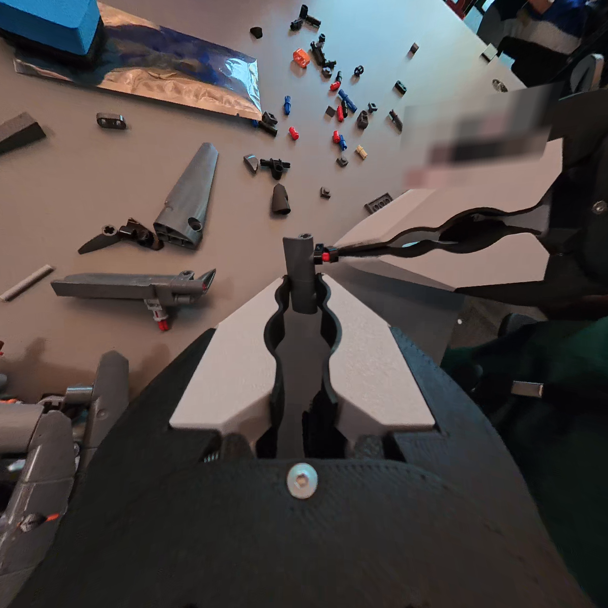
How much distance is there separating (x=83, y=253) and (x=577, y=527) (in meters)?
0.28

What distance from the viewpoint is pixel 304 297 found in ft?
0.46

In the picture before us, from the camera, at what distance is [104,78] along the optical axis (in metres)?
0.17

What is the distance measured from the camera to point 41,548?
0.08 meters

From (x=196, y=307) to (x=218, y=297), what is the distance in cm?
1.4

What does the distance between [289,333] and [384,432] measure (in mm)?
114

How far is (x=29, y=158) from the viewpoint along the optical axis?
14.7cm

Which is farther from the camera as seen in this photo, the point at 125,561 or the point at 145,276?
the point at 145,276

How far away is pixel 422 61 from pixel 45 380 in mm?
494

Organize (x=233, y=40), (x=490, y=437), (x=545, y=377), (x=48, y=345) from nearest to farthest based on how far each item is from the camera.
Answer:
1. (x=490, y=437)
2. (x=48, y=345)
3. (x=545, y=377)
4. (x=233, y=40)

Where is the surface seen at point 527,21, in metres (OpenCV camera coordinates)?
(0.986, -1.248, 1.126)

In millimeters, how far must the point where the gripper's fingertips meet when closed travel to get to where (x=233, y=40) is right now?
240

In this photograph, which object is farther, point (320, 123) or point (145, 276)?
point (320, 123)

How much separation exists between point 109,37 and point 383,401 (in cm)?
29.2

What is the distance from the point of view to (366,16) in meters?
0.31

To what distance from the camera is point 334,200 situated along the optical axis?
217 mm

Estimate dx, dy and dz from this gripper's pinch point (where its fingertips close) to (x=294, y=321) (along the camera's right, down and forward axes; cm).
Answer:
(-0.7, 2.8, 2.3)

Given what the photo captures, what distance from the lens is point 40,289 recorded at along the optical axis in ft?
0.43

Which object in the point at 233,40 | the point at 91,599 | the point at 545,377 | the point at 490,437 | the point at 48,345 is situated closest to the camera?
the point at 91,599

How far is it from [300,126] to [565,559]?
31.3 cm

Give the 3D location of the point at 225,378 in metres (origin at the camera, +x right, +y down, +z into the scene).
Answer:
(-0.023, 0.022, 0.075)

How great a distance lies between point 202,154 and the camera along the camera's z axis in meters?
0.18

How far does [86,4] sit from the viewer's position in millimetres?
158

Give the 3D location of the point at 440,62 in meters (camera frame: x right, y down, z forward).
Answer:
(0.185, -0.328, 0.347)

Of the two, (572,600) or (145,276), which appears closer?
(572,600)

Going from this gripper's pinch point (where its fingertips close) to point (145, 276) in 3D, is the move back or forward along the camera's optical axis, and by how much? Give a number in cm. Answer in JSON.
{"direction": "back", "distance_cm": 1.9}

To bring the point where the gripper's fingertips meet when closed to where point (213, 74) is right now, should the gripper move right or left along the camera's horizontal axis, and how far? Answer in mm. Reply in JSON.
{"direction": "left", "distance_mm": 70}
